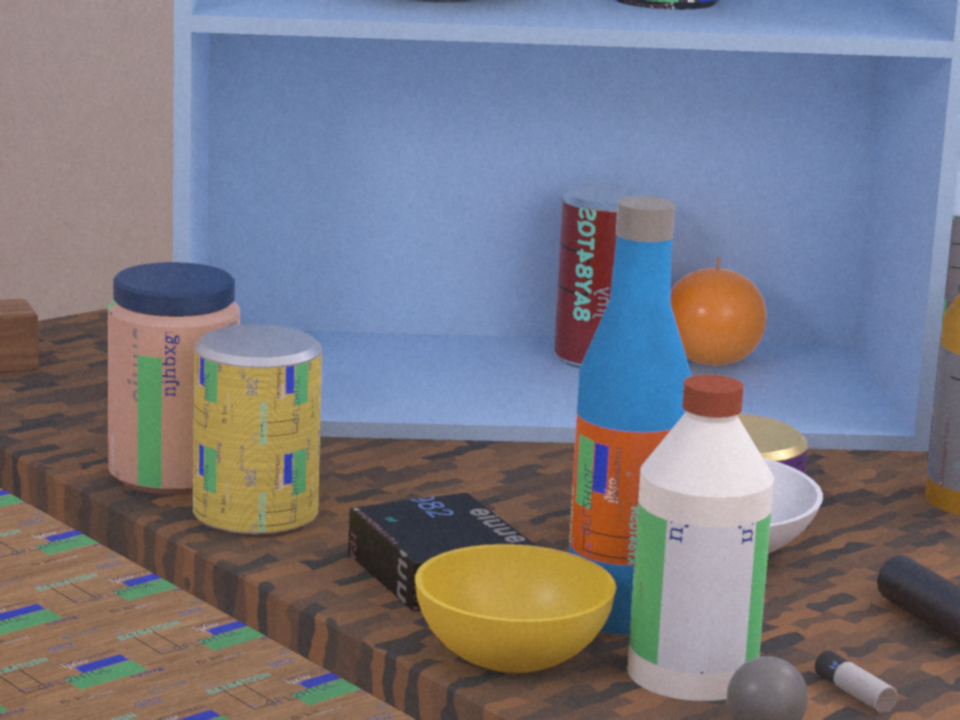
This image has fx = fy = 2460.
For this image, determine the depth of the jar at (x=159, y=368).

1.46 metres

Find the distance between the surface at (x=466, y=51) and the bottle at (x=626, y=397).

0.53 metres

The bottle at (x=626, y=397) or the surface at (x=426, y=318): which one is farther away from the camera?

the surface at (x=426, y=318)

